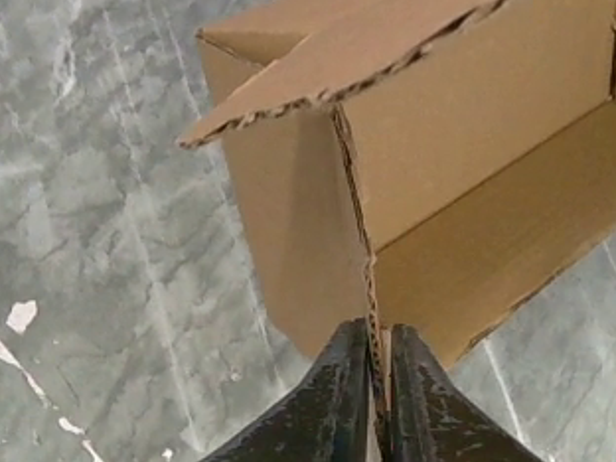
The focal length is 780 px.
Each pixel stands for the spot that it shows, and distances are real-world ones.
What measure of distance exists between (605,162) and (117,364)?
183mm

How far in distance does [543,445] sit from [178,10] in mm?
193

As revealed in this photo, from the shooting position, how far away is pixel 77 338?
21.6cm

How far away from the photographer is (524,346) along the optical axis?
273 millimetres

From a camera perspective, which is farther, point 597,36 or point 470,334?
point 597,36

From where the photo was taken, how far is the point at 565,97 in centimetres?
28.6

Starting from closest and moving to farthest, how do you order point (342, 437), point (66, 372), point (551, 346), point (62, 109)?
point (342, 437) < point (66, 372) < point (62, 109) < point (551, 346)

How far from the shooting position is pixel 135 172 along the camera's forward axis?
23.6 cm

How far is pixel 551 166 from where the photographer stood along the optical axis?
0.28 metres

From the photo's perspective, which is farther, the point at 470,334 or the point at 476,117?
the point at 476,117

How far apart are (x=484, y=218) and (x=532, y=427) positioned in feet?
0.25

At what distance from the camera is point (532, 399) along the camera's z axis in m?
0.27

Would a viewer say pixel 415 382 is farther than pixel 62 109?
No

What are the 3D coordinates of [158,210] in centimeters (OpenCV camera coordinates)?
(-4.4, -0.6, 23.6)

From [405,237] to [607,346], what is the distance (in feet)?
0.33

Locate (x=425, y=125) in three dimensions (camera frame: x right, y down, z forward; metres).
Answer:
(0.038, -0.034, 0.245)

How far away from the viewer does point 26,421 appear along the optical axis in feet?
0.67

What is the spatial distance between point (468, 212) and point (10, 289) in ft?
0.47

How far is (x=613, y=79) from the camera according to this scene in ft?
0.99

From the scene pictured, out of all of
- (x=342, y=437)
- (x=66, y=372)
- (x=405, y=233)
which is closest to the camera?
(x=342, y=437)

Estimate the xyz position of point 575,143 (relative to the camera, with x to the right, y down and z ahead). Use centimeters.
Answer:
(10.2, -3.3, 28.6)

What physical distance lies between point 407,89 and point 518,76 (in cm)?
5.2

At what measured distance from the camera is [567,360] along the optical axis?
28.0 centimetres
